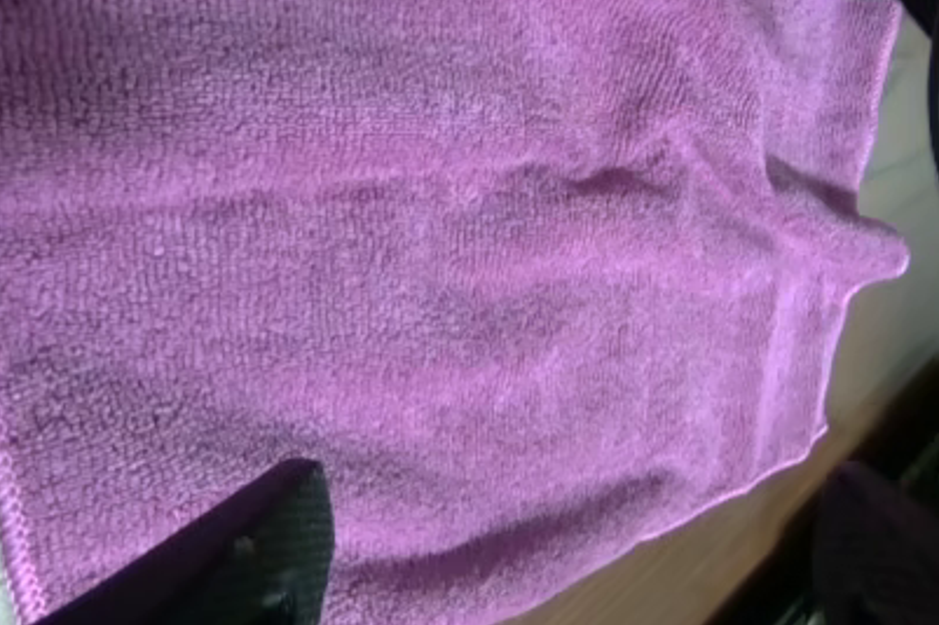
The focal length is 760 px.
Teleop check: in the wrist view, should I jog up or down to line up with the purple terry cloth located at (x=396, y=83), and how far?
Around 2.6 cm up, I think.

Lateral offset direction of the purple terry cloth located at (x=396, y=83) relative to the TCP: left or right?
Going by the photo, left.

The purple terry cloth located at (x=396, y=83): how far in front of the fingers, along the direction the hand points?
About 9.9 cm along the axis.

